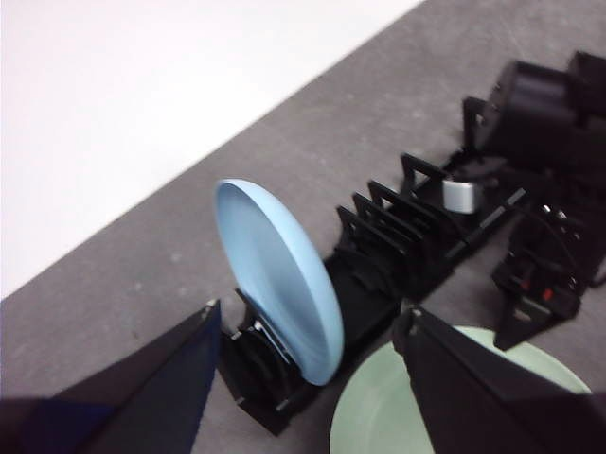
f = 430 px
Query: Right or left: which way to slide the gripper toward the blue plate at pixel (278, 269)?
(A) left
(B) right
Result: (A) left
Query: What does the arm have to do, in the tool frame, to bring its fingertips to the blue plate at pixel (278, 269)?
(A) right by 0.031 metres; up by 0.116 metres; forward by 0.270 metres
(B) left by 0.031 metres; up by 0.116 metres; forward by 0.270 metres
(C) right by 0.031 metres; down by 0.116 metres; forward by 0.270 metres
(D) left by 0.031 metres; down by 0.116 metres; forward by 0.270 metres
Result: (D) left by 0.031 metres; down by 0.116 metres; forward by 0.270 metres
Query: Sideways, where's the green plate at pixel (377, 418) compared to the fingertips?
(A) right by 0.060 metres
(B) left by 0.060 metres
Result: (A) right by 0.060 metres
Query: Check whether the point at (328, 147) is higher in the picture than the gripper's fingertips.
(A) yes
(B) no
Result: (A) yes
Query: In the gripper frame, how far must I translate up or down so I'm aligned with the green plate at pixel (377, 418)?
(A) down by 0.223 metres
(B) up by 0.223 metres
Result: (A) down by 0.223 metres
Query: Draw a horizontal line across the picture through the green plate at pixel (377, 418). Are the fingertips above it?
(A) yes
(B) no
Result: (A) yes
